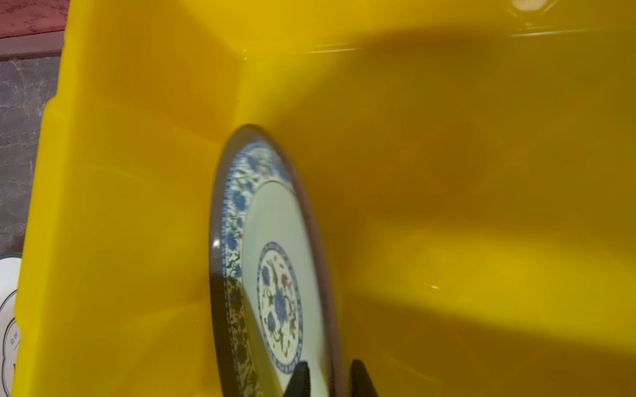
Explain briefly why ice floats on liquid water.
Ice floats because water expands as it freezes, making ice less dense than liquid water.
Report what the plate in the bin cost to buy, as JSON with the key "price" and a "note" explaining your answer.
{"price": null, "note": "The photo can't show what the plate cost."}
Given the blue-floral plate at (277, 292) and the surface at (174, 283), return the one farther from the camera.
The surface at (174, 283)
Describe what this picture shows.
A white plate with a blue floral pattern stands tilted on its edge inside a yellow plastic bin, with dark gripper tips at the bottom of the view.
